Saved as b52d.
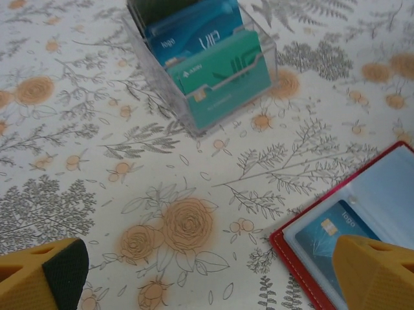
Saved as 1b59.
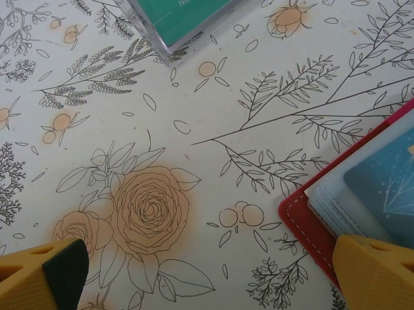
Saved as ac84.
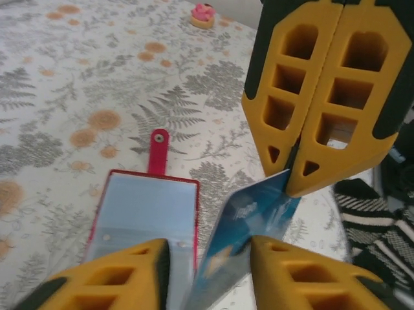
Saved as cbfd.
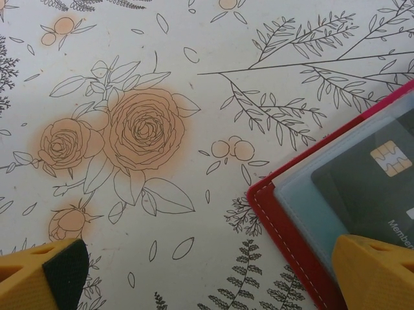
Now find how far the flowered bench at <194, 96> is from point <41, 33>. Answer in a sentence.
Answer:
Measured point to point, point <41, 33> and the flowered bench at <194, 96> are 9.6 centimetres apart.
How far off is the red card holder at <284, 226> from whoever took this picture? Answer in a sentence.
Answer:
The red card holder at <284, 226> is at a depth of 10.4 centimetres.
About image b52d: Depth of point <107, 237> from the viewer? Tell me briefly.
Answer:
Measured from the camera, point <107, 237> is 20.3 centimetres away.
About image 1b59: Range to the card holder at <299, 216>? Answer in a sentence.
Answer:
Relative to the camera, the card holder at <299, 216> sits at a depth of 10.3 centimetres.
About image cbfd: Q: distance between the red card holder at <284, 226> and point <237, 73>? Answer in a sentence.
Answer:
From the red card holder at <284, 226> to point <237, 73> it is 7.3 centimetres.
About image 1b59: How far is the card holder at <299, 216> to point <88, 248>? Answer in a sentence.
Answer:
The Euclidean distance from the card holder at <299, 216> to point <88, 248> measures 9.9 centimetres.
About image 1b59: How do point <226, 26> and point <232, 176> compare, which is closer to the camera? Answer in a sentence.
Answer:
In the comparison between point <226, 26> and point <232, 176>, the closer to the camera is point <232, 176>.
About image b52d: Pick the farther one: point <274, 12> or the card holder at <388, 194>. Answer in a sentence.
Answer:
Depth comparison of point <274, 12> and the card holder at <388, 194>: the farther is point <274, 12>.
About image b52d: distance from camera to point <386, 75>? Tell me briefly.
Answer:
From the lens, point <386, 75> is about 27.1 centimetres away.
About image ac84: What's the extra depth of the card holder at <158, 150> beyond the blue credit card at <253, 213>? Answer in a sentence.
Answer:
The distance from the camera to the card holder at <158, 150> exceeds that to the blue credit card at <253, 213> by 21.8 centimetres.
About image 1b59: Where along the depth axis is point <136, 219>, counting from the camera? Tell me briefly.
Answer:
The z-distance from the camera to point <136, 219> is 12.1 centimetres.
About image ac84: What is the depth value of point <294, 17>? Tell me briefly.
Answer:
Looking through the camera, point <294, 17> is about 8.3 centimetres away.
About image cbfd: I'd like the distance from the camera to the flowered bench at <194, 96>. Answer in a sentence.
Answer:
The flowered bench at <194, 96> appears at a camera distance of 12.2 centimetres.
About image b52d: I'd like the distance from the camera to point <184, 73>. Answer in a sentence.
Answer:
The estimated depth of point <184, 73> from the camera is 21.1 centimetres.
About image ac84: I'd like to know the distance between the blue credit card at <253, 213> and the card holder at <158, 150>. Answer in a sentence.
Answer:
Taking depth into account, the blue credit card at <253, 213> and the card holder at <158, 150> are 23.0 centimetres apart.
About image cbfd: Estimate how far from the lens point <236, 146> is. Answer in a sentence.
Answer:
Relative to the camera, point <236, 146> sits at a depth of 11.5 centimetres.
